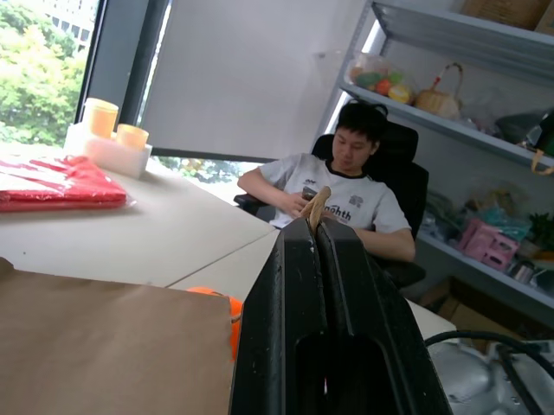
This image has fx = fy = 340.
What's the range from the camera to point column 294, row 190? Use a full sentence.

The range from the camera to point column 294, row 190 is 121.4 centimetres.

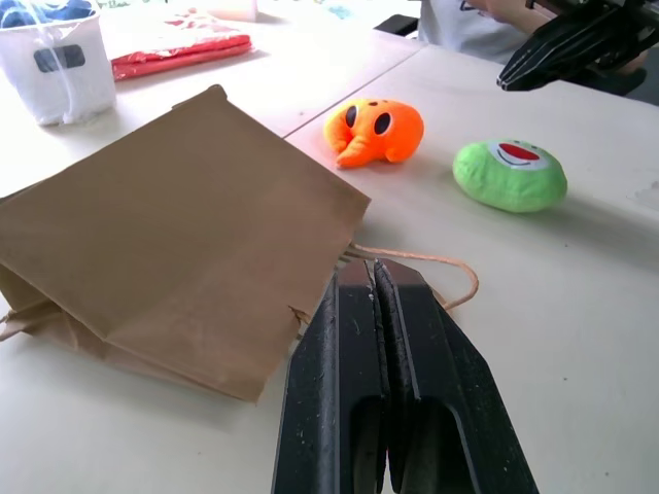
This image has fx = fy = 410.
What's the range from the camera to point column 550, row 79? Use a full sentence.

The range from the camera to point column 550, row 79 is 23.9 centimetres.

